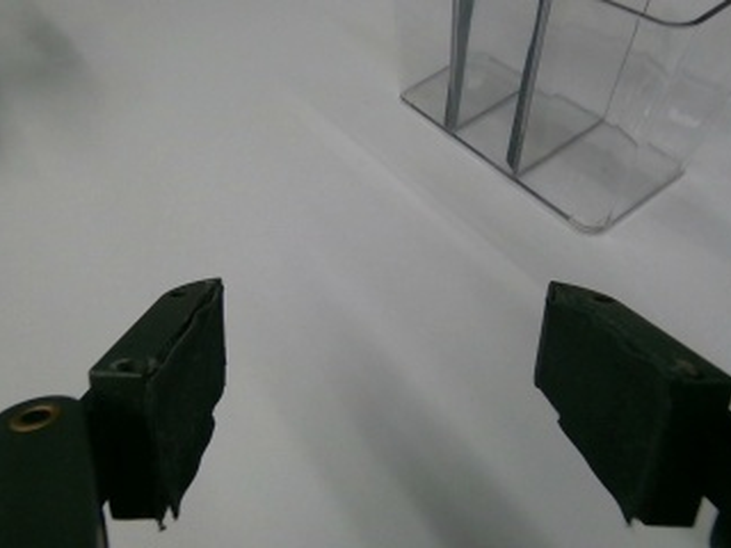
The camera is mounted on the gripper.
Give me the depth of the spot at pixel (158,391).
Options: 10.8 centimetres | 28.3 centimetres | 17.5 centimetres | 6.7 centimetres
6.7 centimetres
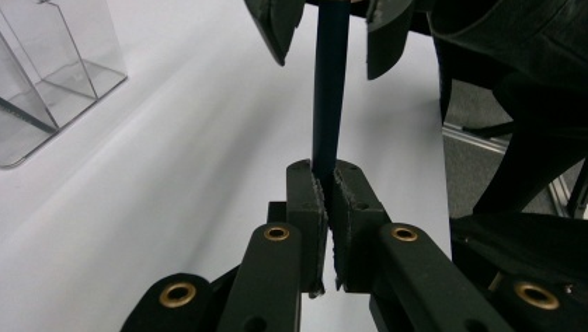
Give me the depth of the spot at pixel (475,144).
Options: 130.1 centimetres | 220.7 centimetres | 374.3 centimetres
130.1 centimetres
